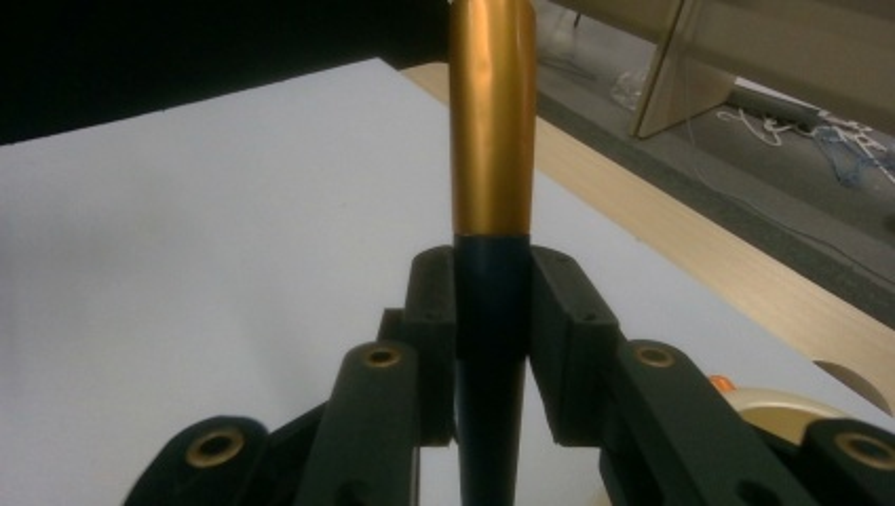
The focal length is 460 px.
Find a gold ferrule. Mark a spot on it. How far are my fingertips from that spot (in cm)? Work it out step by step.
Where the fingertips would meet: pixel (482, 288), depth ≈ 11.2 cm
Gold ferrule: pixel (492, 24), depth ≈ 7.9 cm
Ahead = object depth - fingertip depth = 7.9 - 11.2 = -3.3 cm
Right of the fingertips ≈ -0.1 cm
Down from the fingertips ≈ -4.8 cm
Distance = sqrt(ahead^2 + right^2 + down^2) = sqrt((-3.3)^2 + (-0.1)^2 + (-4.8)^2) = 5.8 cm
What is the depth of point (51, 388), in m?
0.25
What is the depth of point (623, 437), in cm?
6.9
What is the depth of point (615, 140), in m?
1.86
